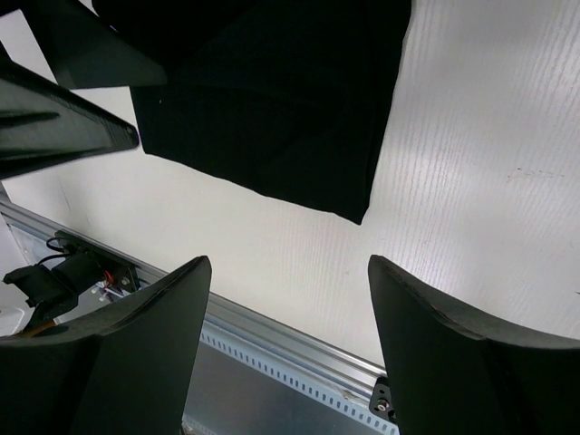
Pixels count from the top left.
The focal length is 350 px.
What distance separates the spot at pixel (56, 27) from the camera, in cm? Maybe 23 centimeters.
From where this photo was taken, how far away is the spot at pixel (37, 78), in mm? Maybe 161 millimeters.
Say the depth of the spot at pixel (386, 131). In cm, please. Somewhere near 27 centimeters.
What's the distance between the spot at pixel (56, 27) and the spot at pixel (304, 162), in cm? The distance is about 20 centimeters.
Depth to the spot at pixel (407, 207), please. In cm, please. Somewhere near 30 centimeters.
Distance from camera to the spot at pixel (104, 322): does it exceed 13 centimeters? No.
